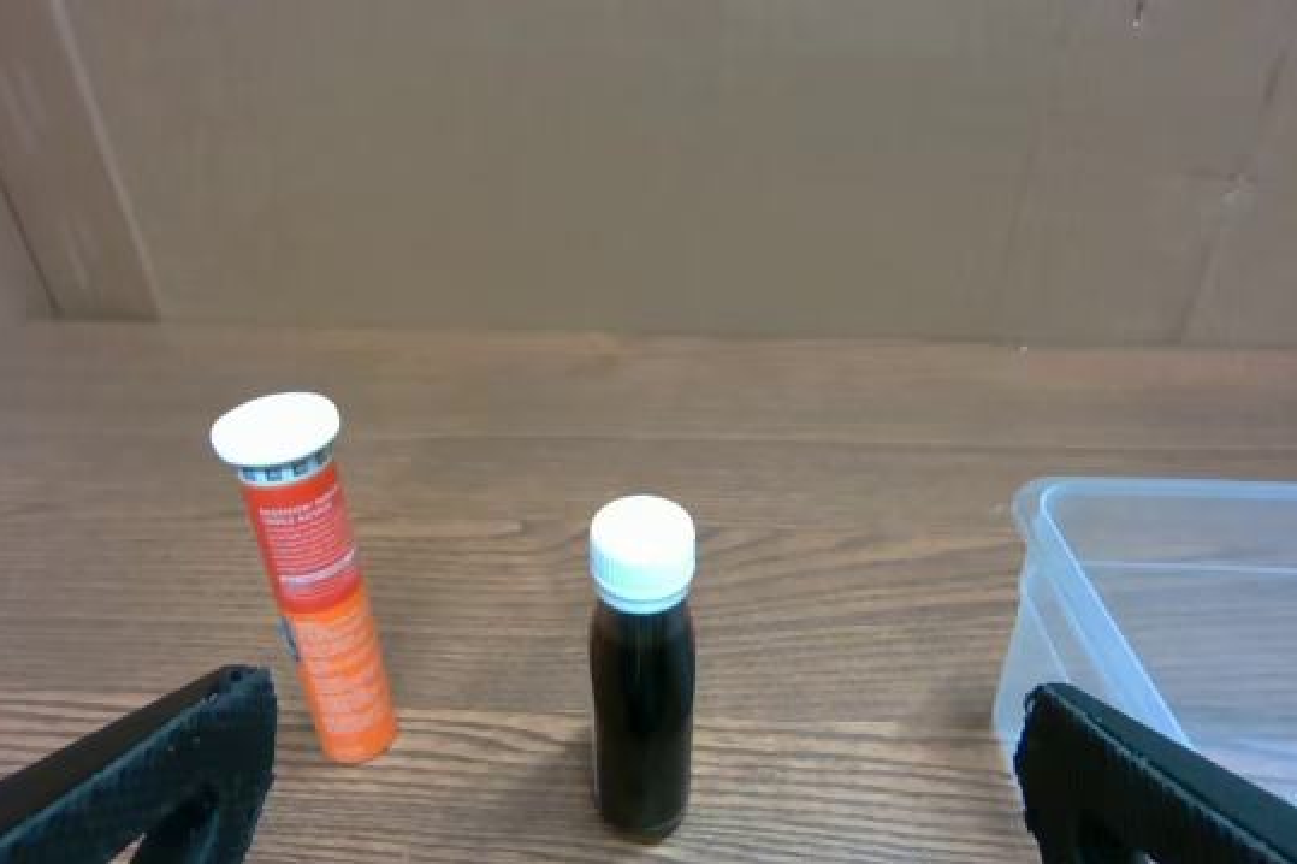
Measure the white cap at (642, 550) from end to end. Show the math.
True size ≈ 3.3 cm
Endpoints: (642, 496), (642, 612)
Size in pixels = 612 − 496 = 116 px
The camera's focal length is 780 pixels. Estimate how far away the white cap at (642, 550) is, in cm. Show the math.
Distance = focal length × true size / size in pixels = 780 × 3.3 / 116 = 22.2 cm
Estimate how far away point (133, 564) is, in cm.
37.2
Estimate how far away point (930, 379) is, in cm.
55.0
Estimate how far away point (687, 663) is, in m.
0.22
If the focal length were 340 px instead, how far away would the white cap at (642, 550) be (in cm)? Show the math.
Distance = focal length × true size / size in pixels = 340 × 3.3 / 116 = 9.7 cm
